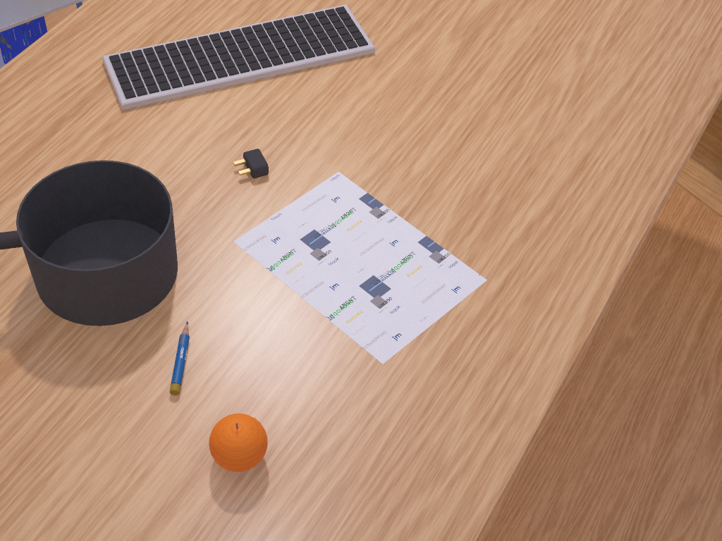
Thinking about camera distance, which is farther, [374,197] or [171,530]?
[374,197]

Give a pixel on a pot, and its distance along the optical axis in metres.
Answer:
(98,235), 1.542 metres

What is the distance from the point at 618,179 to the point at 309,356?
1.894ft

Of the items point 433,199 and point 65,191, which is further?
point 433,199

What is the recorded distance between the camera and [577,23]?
75.63 inches

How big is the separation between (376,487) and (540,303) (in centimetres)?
36.9

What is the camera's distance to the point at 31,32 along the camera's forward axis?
2.335m

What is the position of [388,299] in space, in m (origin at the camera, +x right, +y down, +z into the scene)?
(0.037, 0.040, 1.490)

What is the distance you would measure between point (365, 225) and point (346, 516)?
470 mm

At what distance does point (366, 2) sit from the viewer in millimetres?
1938

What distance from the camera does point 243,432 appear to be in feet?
4.163

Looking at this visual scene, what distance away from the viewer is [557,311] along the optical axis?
1489 mm

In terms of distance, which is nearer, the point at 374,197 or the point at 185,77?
the point at 374,197

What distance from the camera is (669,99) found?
1794mm

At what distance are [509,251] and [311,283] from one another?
29.0 centimetres

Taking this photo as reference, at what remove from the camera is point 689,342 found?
7.472 ft

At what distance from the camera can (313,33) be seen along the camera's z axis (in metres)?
1.846

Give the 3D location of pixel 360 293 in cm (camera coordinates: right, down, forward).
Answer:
(0.0, 3.2, 149.6)
